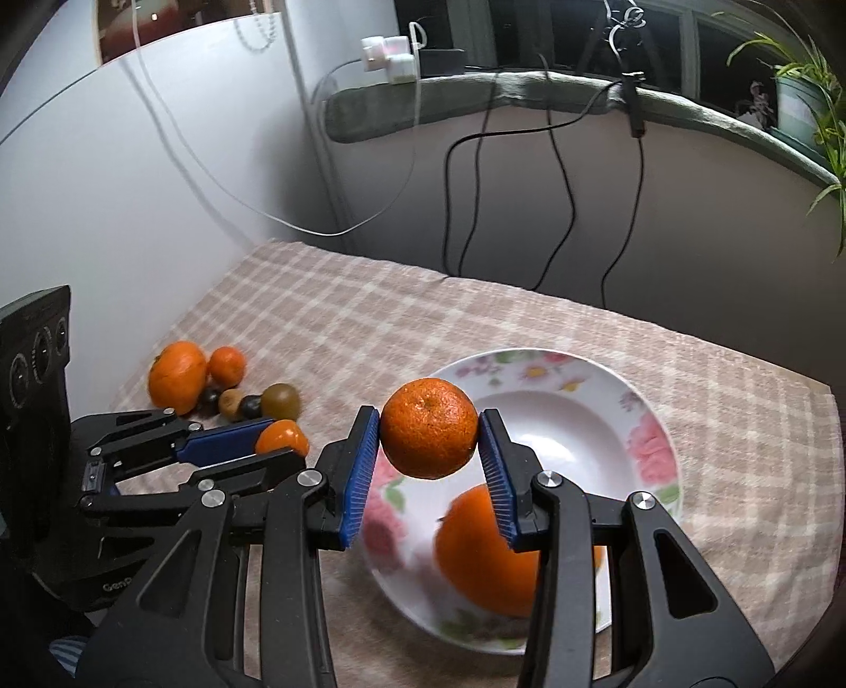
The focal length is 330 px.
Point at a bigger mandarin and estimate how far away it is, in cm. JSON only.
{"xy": [430, 427], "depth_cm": 10.9}
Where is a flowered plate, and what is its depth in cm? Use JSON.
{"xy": [653, 450], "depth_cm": 14.6}
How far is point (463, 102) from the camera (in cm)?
31.8
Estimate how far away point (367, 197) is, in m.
0.511
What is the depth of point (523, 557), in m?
0.096
